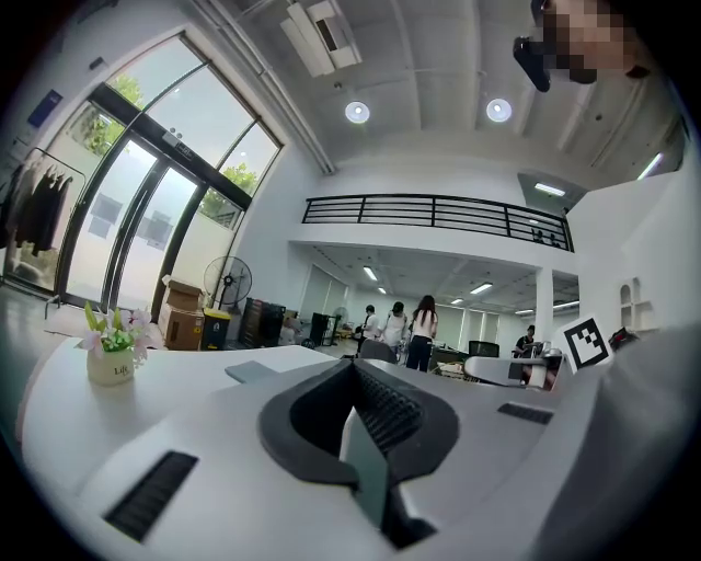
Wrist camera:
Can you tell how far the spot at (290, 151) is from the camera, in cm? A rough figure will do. Maybe 321 cm.
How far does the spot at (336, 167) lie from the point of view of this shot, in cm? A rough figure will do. Looks like 410 cm.
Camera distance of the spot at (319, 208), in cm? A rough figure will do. Looks like 388 cm.
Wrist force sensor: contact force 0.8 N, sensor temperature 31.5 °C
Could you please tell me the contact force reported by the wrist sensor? The wrist sensor reports a contact force of 0.8 N.
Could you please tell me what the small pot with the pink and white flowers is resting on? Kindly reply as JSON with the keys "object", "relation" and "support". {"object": "flower pot", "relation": "on", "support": "white table"}
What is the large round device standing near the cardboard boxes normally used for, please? Blowing air to cool people.
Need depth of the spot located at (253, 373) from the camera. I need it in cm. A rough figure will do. 48 cm.
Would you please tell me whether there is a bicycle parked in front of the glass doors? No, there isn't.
